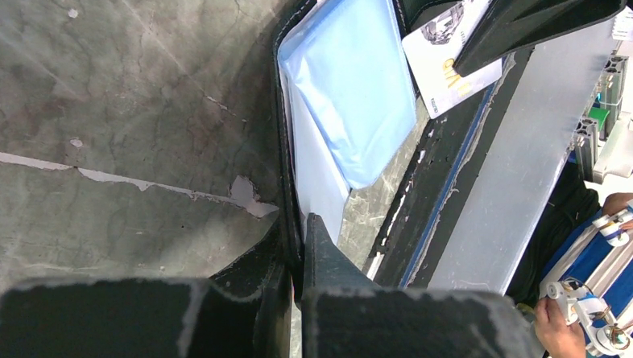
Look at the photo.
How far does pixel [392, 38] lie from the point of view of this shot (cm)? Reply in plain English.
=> From the viewpoint of this photo, pixel [392, 38] is 17.1 centimeters away.
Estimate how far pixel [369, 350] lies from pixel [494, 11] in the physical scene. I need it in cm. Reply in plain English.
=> Measured point to point, pixel [494, 11] and pixel [369, 350] are 19.7 centimeters apart.
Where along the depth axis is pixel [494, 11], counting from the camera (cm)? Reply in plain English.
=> The z-distance from the camera to pixel [494, 11] is 17.6 centimeters.
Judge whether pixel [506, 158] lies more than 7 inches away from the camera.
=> Yes
